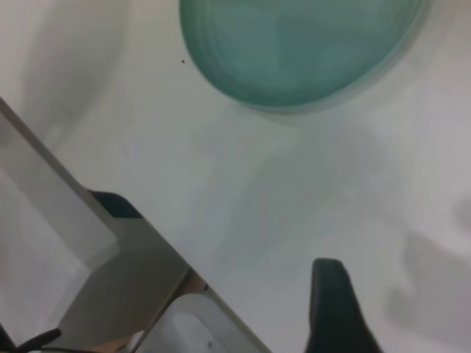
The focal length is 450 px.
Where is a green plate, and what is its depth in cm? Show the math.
Location: (270, 53)
Edges: (190, 53), (392, 53)
Size in the image = 392 - 190 = 202 px
Actual size: about 15.5 cm
Depth = focal length * actual size / size in the image = 450 * 15.5 / 202 = 34.5 cm
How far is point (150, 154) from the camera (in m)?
0.404
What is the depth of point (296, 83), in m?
0.342
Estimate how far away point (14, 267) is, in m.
0.951
